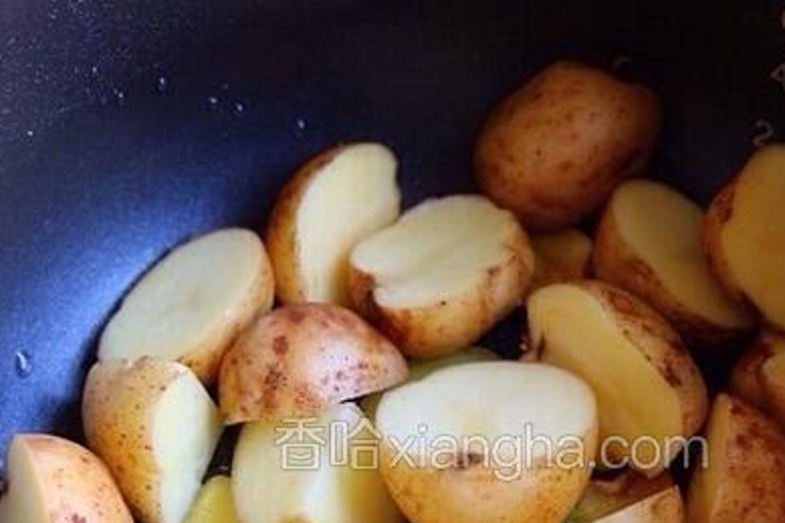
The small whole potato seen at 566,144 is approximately 43 millimeters in width.
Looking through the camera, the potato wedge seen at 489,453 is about 457 millimeters away.
